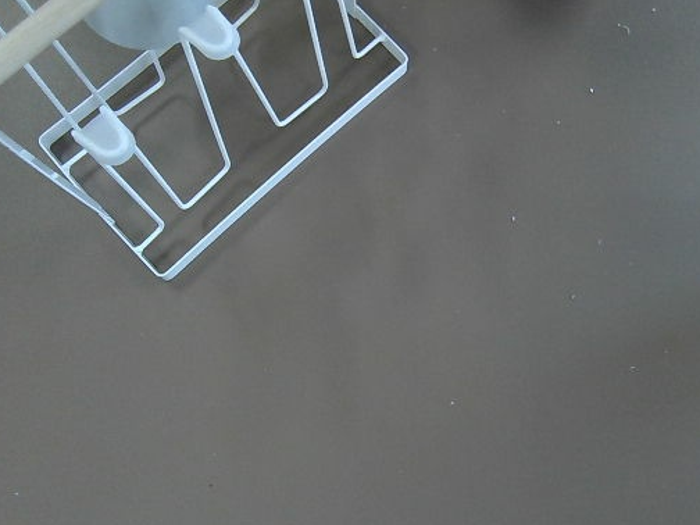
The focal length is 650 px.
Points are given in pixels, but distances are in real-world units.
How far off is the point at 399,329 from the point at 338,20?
22.7cm

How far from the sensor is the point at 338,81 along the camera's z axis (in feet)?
1.521

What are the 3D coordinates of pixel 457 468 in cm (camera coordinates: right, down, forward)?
(6.9, 13.3, 40.9)

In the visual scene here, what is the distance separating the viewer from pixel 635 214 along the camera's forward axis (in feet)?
1.451

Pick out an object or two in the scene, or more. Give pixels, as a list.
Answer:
- white wire rack [210, 34]

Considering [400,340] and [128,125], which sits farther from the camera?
[128,125]

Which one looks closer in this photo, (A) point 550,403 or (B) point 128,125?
(A) point 550,403

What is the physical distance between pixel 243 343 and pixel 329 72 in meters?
0.200

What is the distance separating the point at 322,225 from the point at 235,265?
6.5 cm

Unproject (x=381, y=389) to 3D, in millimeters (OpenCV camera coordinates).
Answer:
(20, 83, 420)

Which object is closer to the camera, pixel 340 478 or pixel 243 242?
pixel 340 478

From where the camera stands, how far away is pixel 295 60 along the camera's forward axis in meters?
0.468

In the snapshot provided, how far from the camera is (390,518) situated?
0.403 meters

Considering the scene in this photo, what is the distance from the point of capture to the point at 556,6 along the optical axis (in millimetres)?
475

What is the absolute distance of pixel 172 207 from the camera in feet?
1.463

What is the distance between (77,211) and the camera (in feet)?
1.469

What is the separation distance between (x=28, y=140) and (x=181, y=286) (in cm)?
15.1

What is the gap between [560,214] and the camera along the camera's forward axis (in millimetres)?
443
